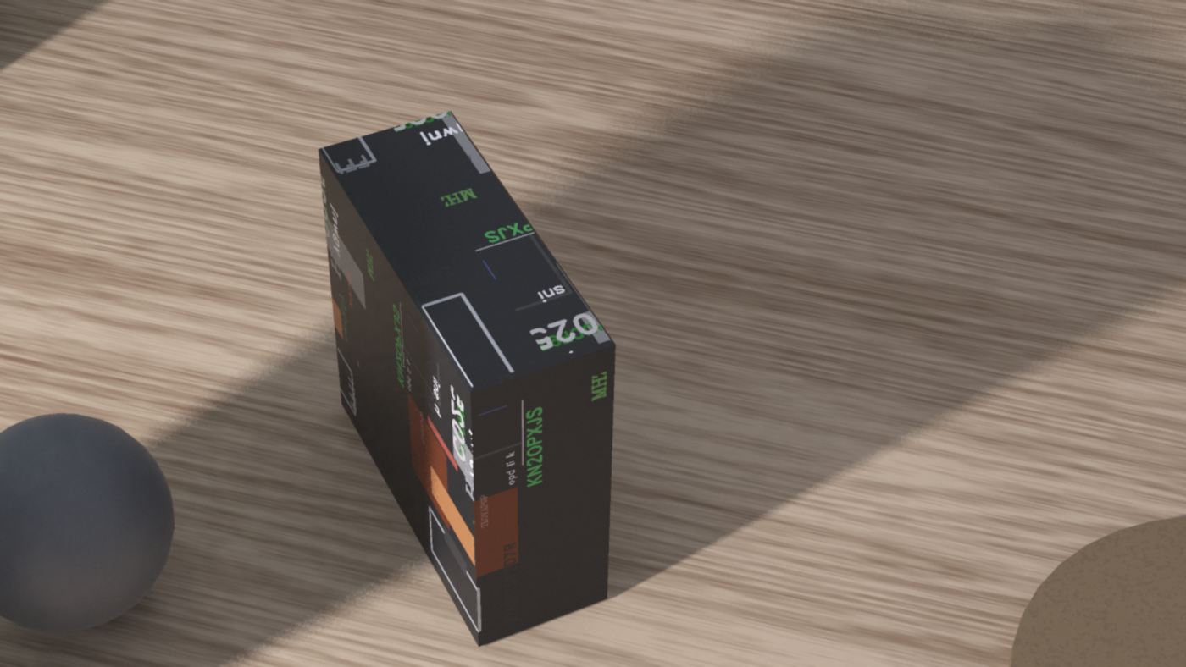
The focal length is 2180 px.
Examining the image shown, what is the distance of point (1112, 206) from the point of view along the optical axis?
21.02 inches

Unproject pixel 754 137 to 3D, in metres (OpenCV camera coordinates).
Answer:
(0.041, -0.049, 0.551)

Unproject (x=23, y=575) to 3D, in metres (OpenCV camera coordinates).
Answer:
(-0.106, 0.045, 0.408)

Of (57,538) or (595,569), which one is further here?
(595,569)

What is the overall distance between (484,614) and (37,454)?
0.298 feet

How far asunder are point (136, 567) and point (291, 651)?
37 millimetres

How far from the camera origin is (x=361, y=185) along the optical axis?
421 mm

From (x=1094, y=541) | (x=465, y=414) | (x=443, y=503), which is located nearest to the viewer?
(x=465, y=414)

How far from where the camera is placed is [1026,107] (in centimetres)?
56.1

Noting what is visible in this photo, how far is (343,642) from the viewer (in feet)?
1.426

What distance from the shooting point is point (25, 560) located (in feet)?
1.336

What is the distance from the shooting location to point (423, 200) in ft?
1.373

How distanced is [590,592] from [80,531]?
3.98 inches

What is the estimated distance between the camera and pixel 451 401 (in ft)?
1.301

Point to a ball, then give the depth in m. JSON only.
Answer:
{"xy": [78, 522], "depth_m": 0.408}

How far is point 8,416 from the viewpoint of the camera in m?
0.478

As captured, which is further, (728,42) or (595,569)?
(728,42)

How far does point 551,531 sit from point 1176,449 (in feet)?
0.482
